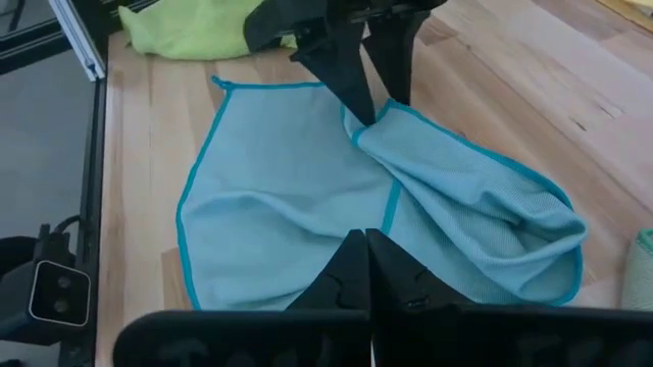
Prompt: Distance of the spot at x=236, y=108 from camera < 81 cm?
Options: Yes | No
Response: Yes

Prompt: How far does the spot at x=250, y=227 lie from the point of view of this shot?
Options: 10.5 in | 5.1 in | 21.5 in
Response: 10.5 in

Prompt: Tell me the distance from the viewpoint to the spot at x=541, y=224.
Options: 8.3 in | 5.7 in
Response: 8.3 in

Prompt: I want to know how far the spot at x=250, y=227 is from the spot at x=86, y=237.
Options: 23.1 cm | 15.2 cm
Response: 15.2 cm

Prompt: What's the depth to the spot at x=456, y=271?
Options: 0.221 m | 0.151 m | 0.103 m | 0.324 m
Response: 0.221 m

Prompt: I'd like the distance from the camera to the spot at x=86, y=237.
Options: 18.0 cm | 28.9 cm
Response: 28.9 cm

